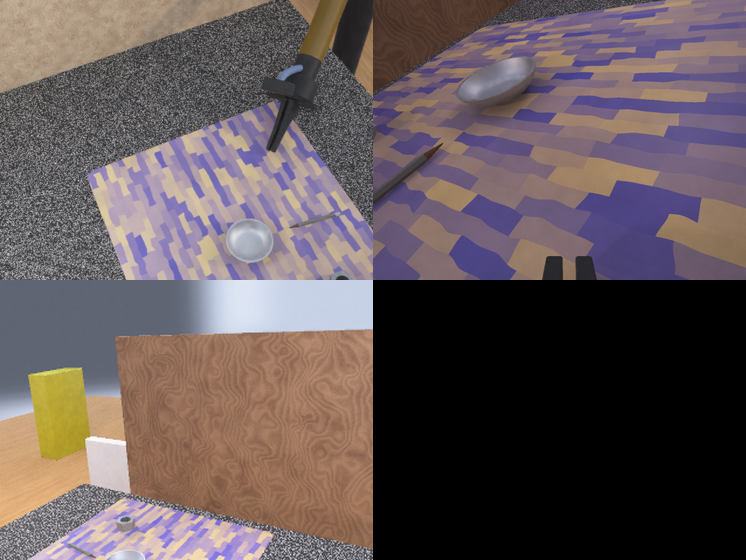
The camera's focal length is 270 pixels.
farther target (the pencil at (402, 174), the bowl at (497, 82)) ... the bowl
the spot at (584, 233) depth estimate ... 12.9 cm
camera proximity the spot at (391, 75) vs the spot at (513, 100) ... the spot at (513, 100)
farther of the spot at (514, 240) and the spot at (557, 144) ... the spot at (557, 144)
estimated depth of the spot at (597, 249) ... 12.1 cm
the spot at (657, 83) distance from lens ... 20.7 cm
distance between the pencil at (402, 174) and the spot at (513, 100) ... 11.1 cm
